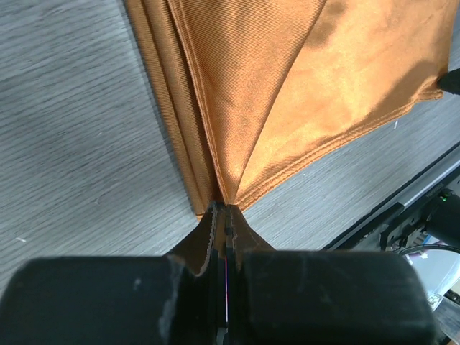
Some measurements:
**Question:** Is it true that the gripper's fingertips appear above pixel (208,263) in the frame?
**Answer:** Yes.

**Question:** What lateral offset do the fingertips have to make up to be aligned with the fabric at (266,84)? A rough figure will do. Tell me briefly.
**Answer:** Roughly 2 centimeters to the right for the fabric at (266,84).

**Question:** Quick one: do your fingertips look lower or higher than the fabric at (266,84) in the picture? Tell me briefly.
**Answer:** In the picture, the fingertips appear lower than the fabric at (266,84).

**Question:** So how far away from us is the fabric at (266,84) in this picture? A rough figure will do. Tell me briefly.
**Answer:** 15 centimeters from the camera.

